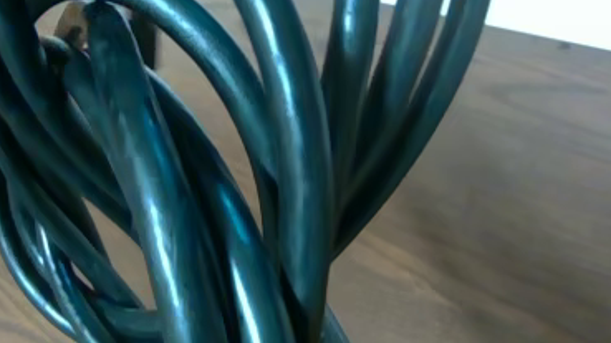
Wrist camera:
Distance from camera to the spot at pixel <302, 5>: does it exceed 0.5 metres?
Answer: Yes.
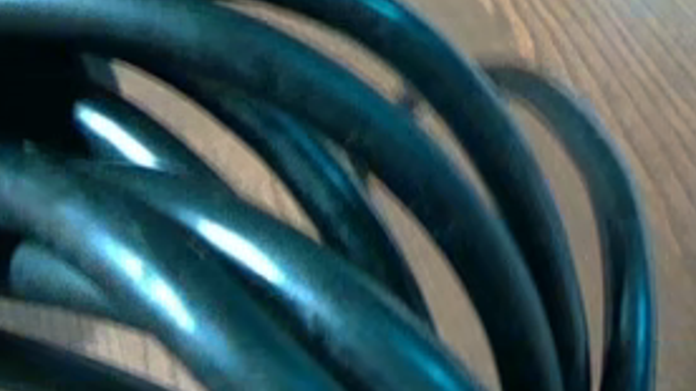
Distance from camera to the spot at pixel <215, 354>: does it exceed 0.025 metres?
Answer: Yes.
